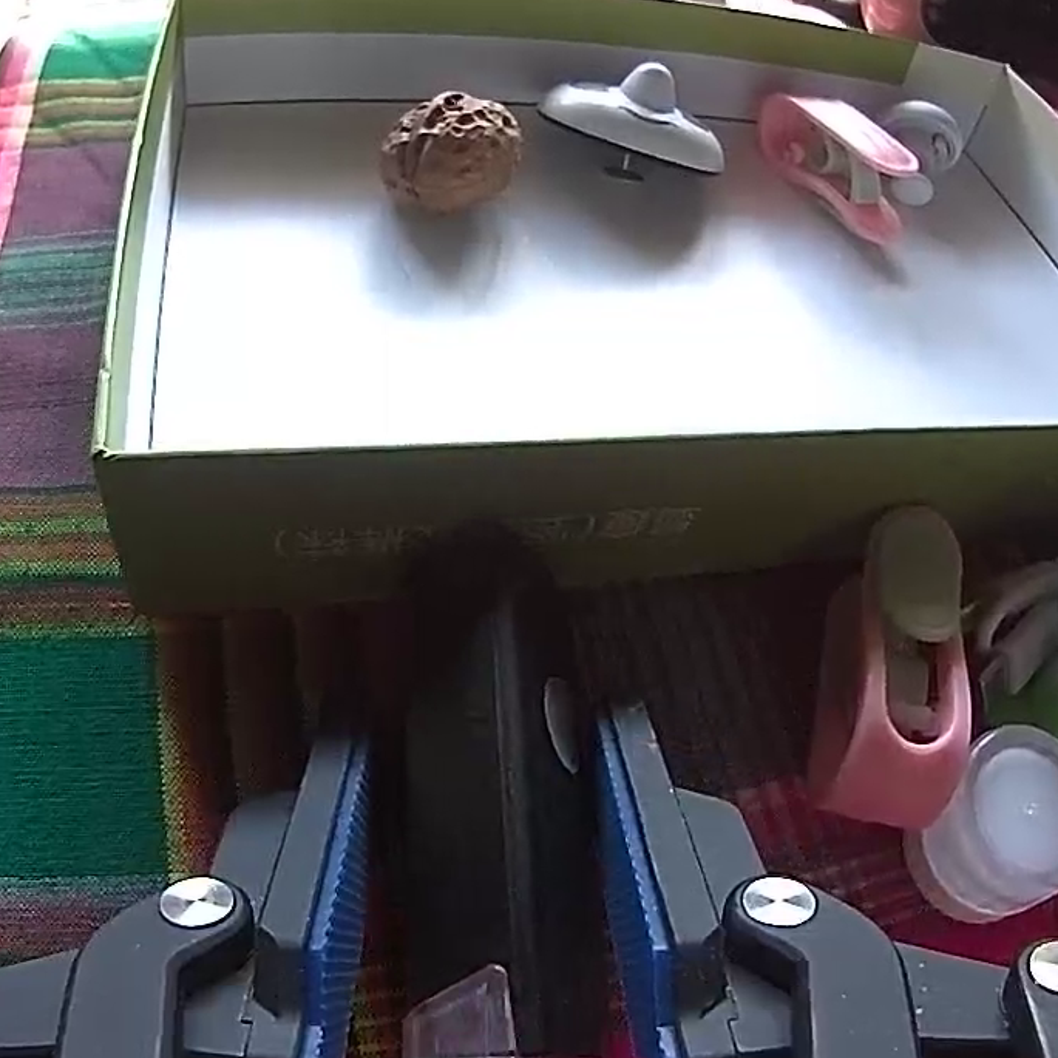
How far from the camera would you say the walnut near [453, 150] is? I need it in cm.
18.3 centimeters
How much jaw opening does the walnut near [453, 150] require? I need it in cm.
2.7 centimeters
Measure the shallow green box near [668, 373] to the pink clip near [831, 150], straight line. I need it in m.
0.089 meters
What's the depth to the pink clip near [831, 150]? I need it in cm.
21.8 centimeters
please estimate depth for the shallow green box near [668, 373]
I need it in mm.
181 millimeters
